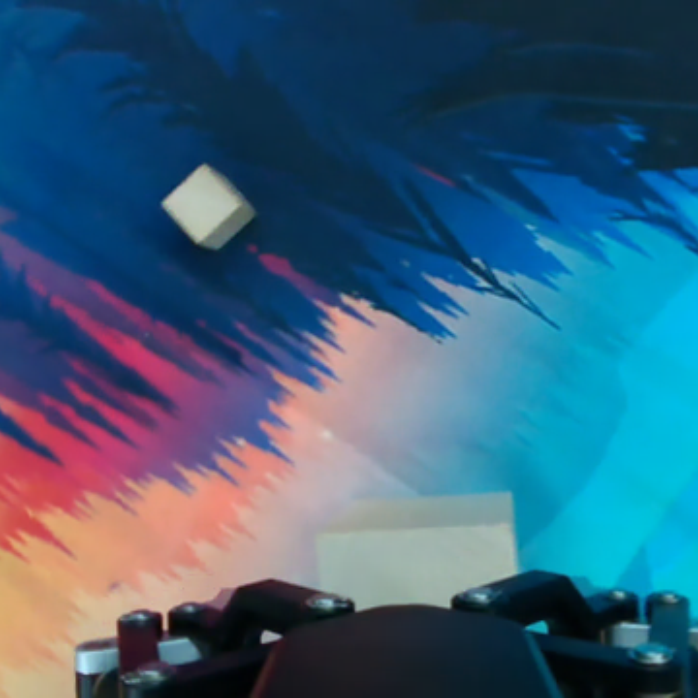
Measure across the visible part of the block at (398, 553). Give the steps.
Actual size ≈ 5.9 cm
Edges: (318, 558), (516, 547)
Apparent size = √((516 - 318)² + (558 - 547)²) = 198 px
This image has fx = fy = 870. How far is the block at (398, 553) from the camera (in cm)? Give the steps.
Depth = focal length × actual size / apparent size = 870 × 5.9 / 198 = 25.9 cm
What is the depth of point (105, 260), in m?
0.33
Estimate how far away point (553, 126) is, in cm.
31.2
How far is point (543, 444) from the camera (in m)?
0.31
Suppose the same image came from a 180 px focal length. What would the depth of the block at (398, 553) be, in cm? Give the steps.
Depth = focal length × actual size / apparent size = 180 × 5.9 / 198 = 5.4 cm
